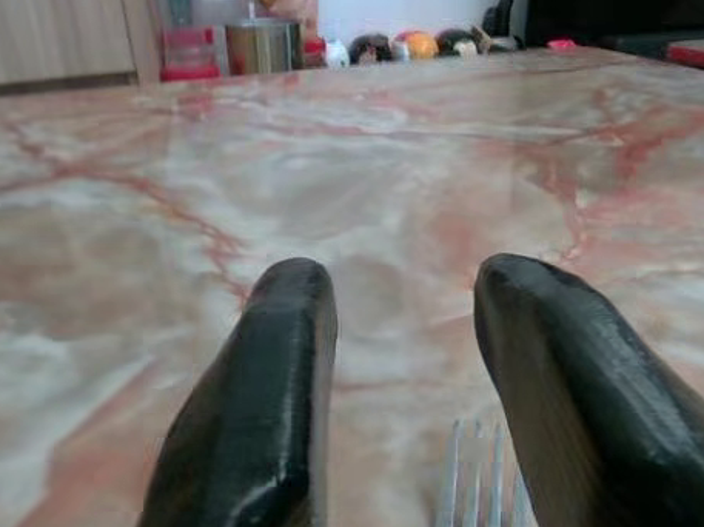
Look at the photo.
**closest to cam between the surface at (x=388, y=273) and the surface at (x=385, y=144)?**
surface at (x=388, y=273)

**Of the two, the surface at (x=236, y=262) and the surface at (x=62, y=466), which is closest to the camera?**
surface at (x=62, y=466)

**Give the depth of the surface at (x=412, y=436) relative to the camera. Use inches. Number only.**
7.7

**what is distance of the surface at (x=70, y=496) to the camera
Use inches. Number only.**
7.0

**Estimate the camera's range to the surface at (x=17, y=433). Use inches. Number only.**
8.0

